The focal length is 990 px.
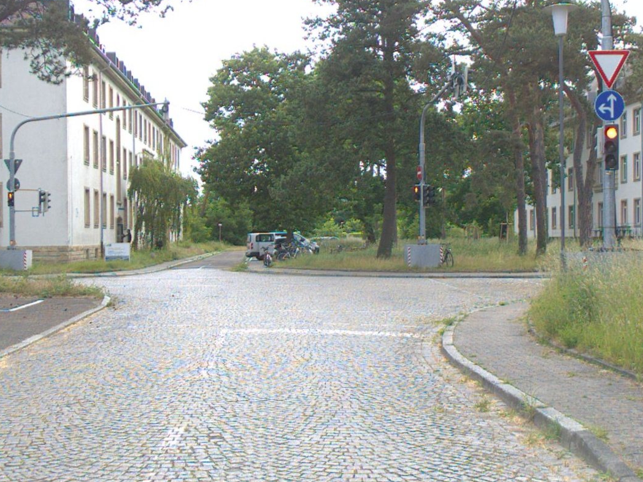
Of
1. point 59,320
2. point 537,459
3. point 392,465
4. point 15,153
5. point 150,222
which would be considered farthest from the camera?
point 150,222

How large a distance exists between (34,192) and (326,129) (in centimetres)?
1612

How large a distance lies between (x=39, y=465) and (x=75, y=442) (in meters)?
0.64

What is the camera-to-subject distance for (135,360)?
12.6m

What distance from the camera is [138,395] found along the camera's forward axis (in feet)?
32.1

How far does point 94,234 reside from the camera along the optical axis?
59369mm

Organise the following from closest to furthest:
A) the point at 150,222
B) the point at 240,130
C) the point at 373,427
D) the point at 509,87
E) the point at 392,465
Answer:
the point at 392,465, the point at 373,427, the point at 509,87, the point at 240,130, the point at 150,222

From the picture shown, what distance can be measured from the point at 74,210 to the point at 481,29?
79.5 feet

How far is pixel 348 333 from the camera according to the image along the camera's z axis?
16.1 m

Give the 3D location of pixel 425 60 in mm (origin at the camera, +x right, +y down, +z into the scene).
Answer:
(4392, -7306, 42024)

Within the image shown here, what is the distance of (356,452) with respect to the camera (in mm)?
7240

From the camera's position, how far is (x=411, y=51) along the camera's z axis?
44.4 m

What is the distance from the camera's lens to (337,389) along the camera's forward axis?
33.4 ft

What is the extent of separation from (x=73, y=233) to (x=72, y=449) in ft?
156

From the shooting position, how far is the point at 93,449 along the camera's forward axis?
287 inches

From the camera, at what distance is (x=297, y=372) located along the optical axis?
1140cm

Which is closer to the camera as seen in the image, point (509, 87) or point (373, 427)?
point (373, 427)

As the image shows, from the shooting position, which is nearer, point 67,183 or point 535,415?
point 535,415

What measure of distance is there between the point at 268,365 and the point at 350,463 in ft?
17.2

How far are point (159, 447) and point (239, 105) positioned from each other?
184ft

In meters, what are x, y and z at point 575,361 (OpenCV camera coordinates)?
(2.91, 1.32, 11.43)

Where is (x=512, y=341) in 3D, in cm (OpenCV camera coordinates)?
(268, 134, 1391)

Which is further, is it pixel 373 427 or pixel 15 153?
pixel 15 153
